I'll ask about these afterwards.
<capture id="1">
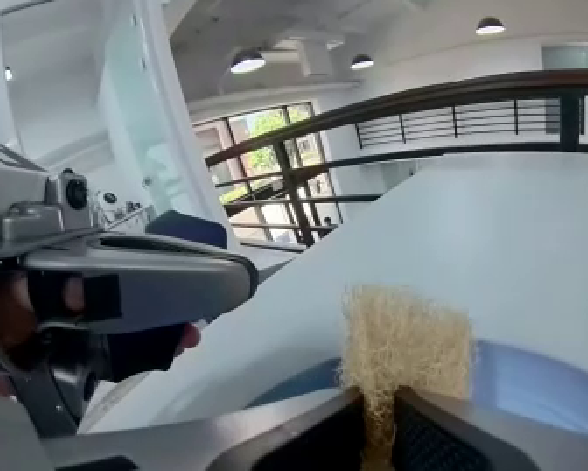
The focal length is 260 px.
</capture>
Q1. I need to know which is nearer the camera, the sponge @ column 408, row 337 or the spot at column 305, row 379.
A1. sponge @ column 408, row 337

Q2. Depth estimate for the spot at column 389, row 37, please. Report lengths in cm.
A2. 518.4

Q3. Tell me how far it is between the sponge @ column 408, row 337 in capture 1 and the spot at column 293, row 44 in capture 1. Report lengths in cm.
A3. 572.3

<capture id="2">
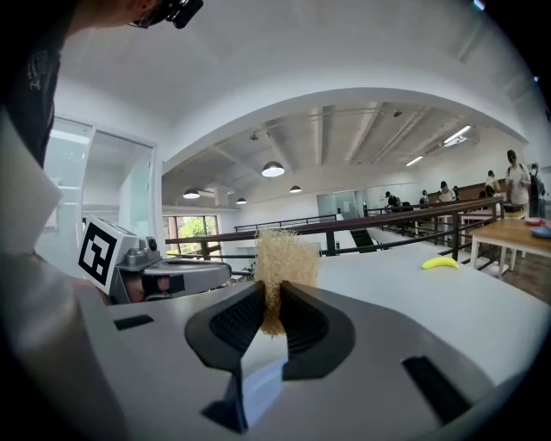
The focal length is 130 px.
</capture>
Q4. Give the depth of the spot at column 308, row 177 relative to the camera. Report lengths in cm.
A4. 644.9

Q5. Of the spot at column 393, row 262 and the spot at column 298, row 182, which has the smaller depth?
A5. spot at column 393, row 262

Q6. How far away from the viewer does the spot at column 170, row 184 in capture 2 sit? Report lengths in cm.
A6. 424.3

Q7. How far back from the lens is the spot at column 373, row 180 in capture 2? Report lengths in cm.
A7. 541.2

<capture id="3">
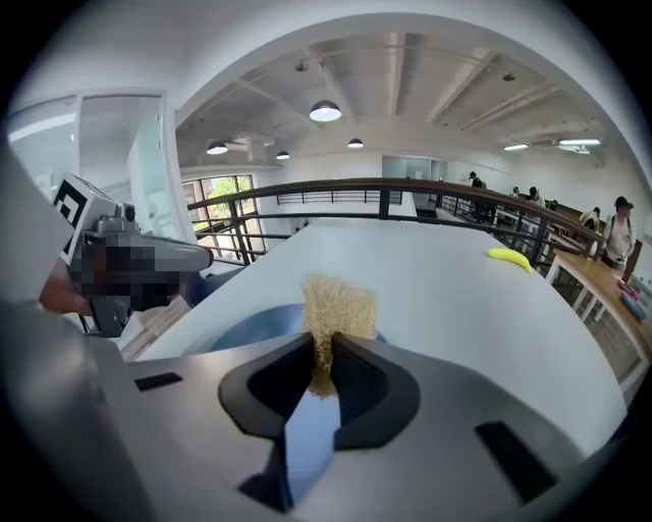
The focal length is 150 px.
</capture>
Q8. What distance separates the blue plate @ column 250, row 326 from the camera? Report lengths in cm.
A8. 20.9

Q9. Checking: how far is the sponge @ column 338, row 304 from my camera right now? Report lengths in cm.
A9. 11.1

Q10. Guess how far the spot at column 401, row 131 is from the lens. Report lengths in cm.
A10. 443.7

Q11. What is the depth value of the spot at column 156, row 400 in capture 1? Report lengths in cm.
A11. 22.2

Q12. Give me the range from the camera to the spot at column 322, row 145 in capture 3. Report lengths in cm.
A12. 547.0

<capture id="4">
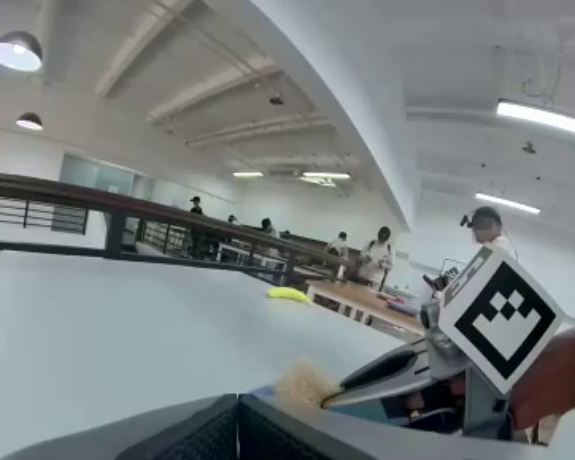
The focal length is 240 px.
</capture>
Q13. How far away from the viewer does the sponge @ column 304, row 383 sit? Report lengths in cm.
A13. 19.3

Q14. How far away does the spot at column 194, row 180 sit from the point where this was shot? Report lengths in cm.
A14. 653.7

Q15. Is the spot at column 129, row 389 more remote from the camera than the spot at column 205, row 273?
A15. no

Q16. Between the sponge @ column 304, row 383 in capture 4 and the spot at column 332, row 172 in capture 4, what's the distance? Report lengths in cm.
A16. 589.6

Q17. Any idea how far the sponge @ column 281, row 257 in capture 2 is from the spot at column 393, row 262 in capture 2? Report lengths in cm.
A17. 81.5

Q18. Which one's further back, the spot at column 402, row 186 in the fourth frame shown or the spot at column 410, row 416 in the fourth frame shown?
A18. spot at column 402, row 186 in the fourth frame shown

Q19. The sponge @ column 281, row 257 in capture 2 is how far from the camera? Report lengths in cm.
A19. 11.1

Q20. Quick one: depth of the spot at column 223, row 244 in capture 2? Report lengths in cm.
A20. 716.3

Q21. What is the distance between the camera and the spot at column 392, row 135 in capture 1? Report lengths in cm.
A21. 687.6

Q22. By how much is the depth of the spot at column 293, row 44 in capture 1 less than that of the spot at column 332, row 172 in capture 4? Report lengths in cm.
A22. 123.5

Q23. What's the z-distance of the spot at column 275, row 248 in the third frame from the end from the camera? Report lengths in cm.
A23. 11.2

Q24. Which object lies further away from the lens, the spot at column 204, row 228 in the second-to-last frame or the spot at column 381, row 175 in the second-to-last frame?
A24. spot at column 381, row 175 in the second-to-last frame

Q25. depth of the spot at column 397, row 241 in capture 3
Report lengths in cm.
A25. 57.1

